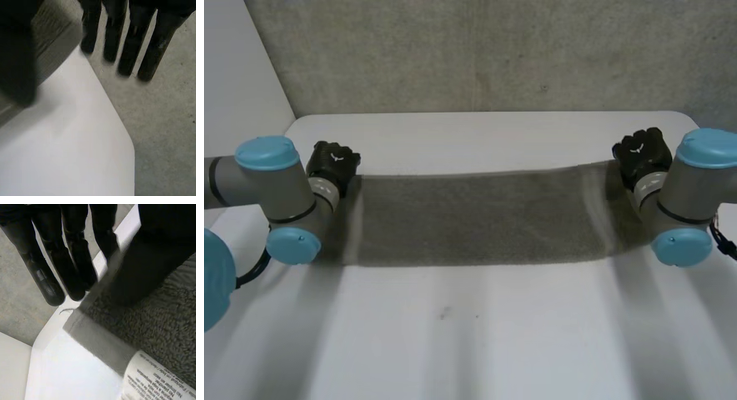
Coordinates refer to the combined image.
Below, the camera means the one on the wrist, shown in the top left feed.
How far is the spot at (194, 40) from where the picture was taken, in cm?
46.6

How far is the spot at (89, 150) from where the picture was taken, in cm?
29.1

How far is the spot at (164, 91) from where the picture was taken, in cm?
52.4

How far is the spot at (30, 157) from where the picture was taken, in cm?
17.0

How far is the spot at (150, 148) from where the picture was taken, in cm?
59.2

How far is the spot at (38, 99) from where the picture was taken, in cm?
22.7

